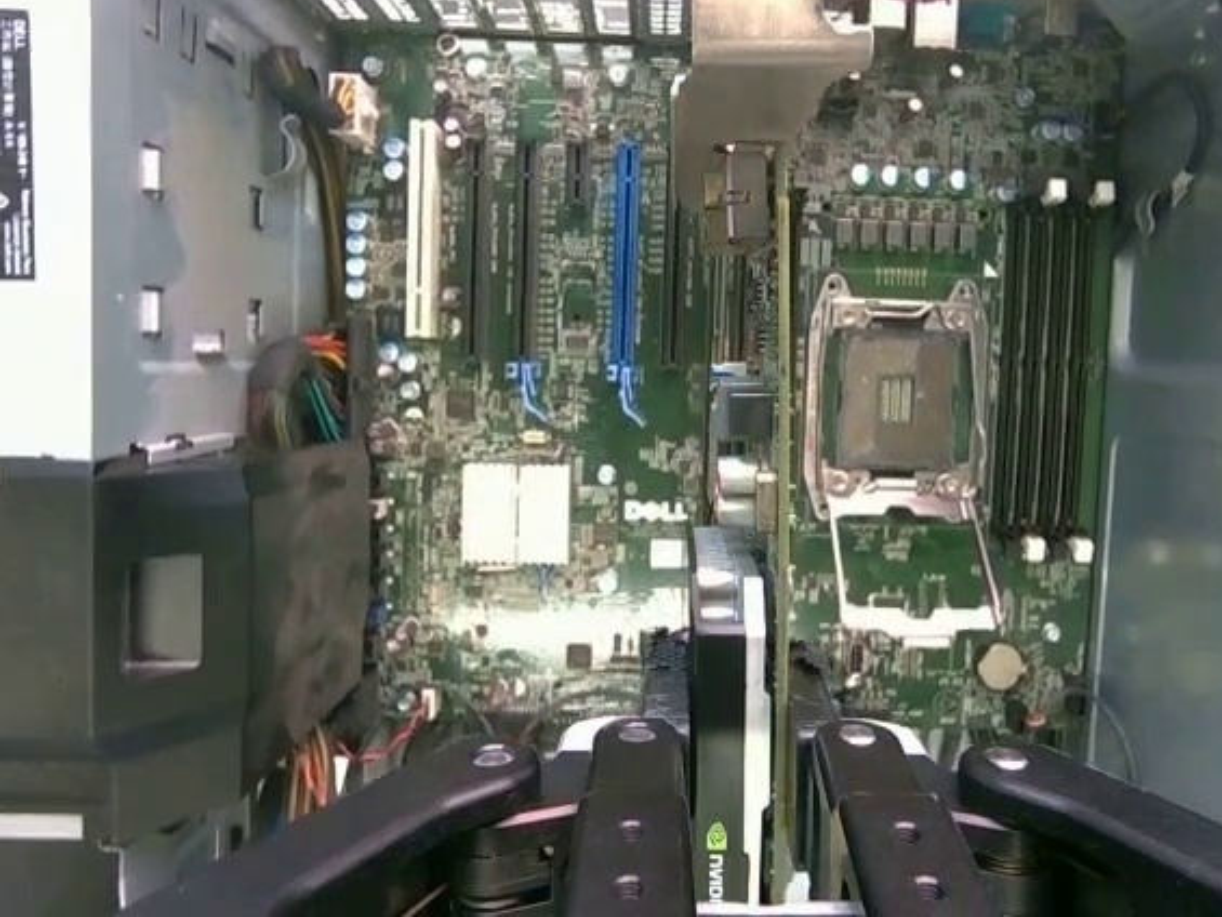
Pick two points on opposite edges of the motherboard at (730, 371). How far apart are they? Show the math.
Actual size ≈ 30.6 cm
Edge pixels: (375, 379), (1101, 364)
Apparent size = √((1101 - 375)² + (379 - 364)²) = 726 px
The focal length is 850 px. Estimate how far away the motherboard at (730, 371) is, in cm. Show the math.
Distance = focal length · actual size / apparent size = 850 · 30.6 / 726 = 35.8 cm
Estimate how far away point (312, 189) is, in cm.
33.5
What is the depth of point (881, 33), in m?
0.332
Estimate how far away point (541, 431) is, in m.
0.354
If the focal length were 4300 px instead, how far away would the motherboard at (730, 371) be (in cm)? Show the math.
Distance = focal length · actual size / apparent size = 4300 · 30.6 / 726 = 181.2 cm
